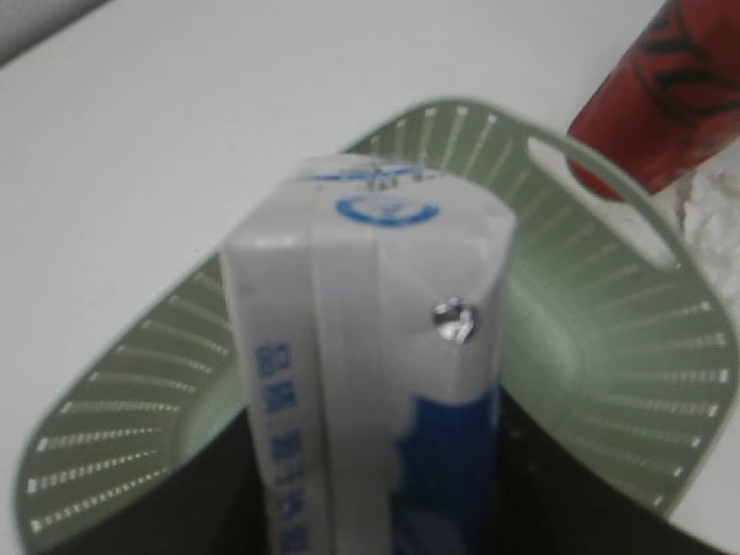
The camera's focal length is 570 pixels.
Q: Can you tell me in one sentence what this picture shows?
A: A white carton with blue printing is held up close to the camera above a green slotted basket on a pale surface, with part of a red can in the upper right.
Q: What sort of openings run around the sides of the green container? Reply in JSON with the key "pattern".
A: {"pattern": "rows of narrow slots"}
Q: i need the depth for the basket at pixel [624, 348]
(in cm)
A: 23.7 cm.
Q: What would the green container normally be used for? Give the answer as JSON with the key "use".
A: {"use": "holding or carrying small items"}
Q: More than 20 cm between the camera and the milk at pixel [370, 348]? Answer yes or no.
A: No.
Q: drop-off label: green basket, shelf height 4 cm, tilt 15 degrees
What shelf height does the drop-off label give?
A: The label gives a shelf height of 4 cm.
